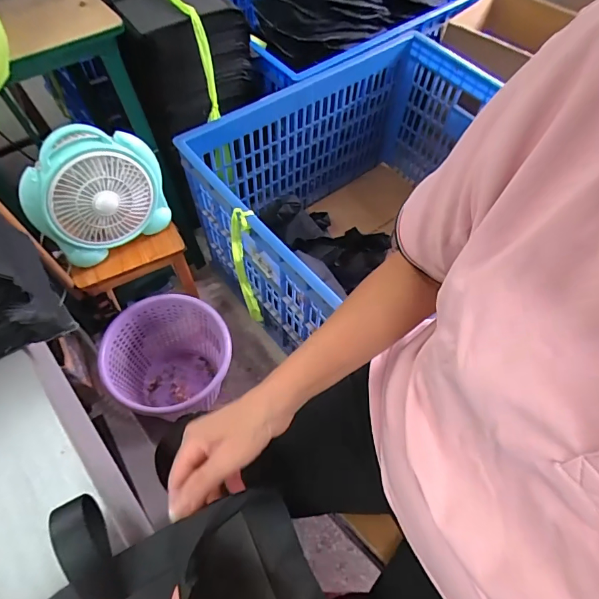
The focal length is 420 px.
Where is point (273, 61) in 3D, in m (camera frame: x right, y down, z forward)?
(-0.070, -0.635, 1.122)

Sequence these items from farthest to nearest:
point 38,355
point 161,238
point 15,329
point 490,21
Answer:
point 490,21
point 161,238
point 38,355
point 15,329

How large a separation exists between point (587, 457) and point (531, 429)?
0.103 ft

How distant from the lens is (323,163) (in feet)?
4.441

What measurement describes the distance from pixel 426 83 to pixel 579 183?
1212 millimetres

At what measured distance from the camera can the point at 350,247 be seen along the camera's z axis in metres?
1.346

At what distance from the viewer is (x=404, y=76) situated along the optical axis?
4.161 feet

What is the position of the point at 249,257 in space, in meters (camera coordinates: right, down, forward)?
(-0.120, -0.101, 1.022)

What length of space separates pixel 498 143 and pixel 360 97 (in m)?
1.122

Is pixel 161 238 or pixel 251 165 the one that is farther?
pixel 251 165

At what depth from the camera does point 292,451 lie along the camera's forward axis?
501mm

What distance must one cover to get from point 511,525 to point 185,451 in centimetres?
26.3

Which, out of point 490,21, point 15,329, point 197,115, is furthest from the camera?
point 490,21

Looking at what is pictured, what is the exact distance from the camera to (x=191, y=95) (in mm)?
1033

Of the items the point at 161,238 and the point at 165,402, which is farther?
the point at 165,402

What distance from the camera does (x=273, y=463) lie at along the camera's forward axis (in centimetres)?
49.5

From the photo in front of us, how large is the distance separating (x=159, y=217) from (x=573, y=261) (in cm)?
79.8

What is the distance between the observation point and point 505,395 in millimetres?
244

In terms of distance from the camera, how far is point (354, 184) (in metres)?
1.463

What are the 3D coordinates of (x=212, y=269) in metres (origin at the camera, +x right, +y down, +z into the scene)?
(-0.282, -0.098, 1.364)

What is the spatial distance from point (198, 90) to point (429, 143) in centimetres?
76.9

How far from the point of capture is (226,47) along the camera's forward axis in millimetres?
1025

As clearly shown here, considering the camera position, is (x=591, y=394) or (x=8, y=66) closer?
(x=591, y=394)
